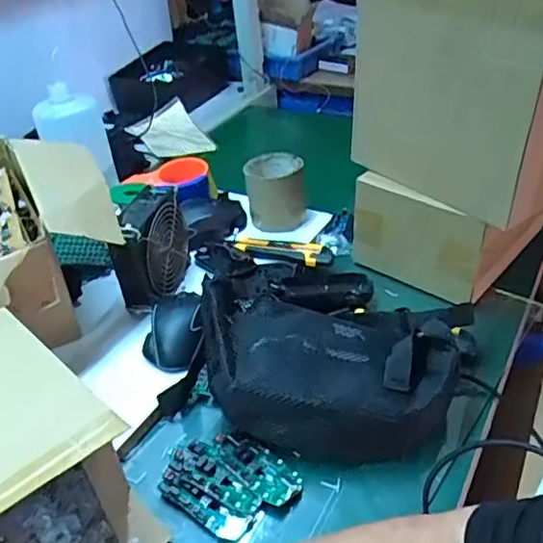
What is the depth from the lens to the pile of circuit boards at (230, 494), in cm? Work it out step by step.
Edge pixels: (173, 450), (260, 517)
Physical size across the line of sight ≈ 9.8 cm
Apparent size = √((260 - 173)² + (517 - 450)²) = 110 px
Focal length ≈ 580 px
Depth = focal length × physical size / apparent size = 580 × 9.8 / 110 = 51.7 cm
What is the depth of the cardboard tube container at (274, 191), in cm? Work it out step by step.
Edge pixels: (274, 152), (274, 232)
Physical size across the line of sight ≈ 11.6 cm
Apparent size = 232 - 152 = 80 px
Depth = focal length × physical size / apparent size = 580 × 11.6 / 80 = 84.1 cm
